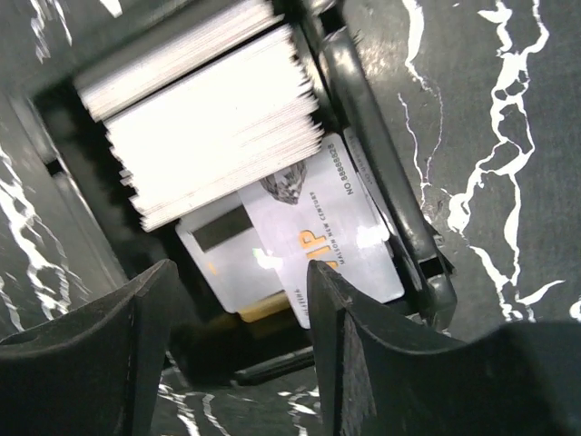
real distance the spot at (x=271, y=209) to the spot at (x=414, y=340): 121 mm
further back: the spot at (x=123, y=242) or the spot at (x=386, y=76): The spot at (x=386, y=76)
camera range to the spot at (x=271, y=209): 186 mm
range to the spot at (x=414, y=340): 72 mm
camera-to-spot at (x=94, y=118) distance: 157 mm
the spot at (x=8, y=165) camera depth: 225 mm
